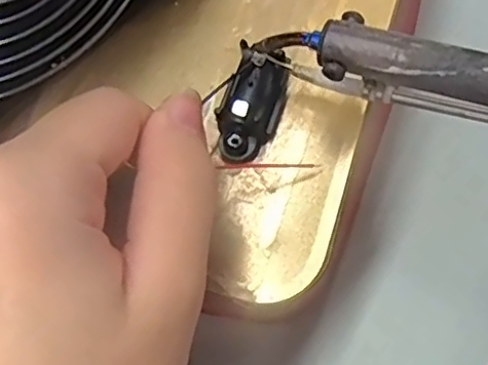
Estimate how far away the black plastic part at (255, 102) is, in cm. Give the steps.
Opposite edges: (271, 52), (231, 164)
Physical size ≈ 3.6 cm
Size in the image = √((271 − 231)² + (164 − 52)²) = 119 px
Focal length ≈ 610 px
Distance from the camera = focal length × physical size / size in the image = 610 × 3.6 / 119 = 18.5 cm
